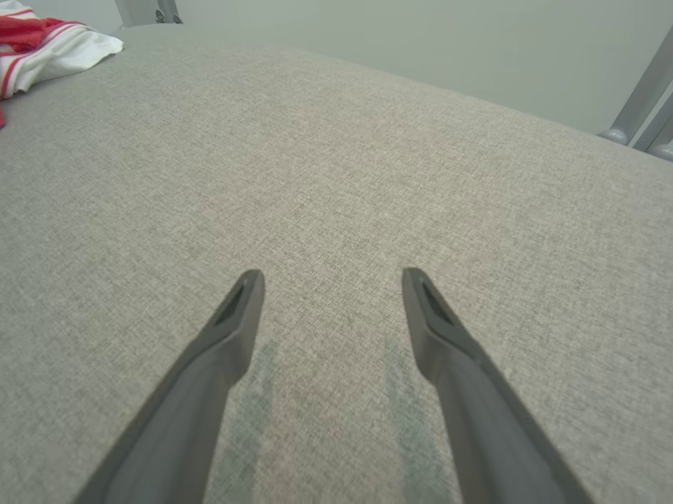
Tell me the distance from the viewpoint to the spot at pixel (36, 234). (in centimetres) 17.6 centimetres.
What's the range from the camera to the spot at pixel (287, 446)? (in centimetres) 11.4 centimetres.
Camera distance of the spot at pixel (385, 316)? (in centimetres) 14.4 centimetres.
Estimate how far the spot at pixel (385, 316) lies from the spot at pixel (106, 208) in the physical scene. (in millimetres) 163 millimetres.
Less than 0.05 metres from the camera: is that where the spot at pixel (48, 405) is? No.
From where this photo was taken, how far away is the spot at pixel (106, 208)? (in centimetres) 18.7 centimetres.
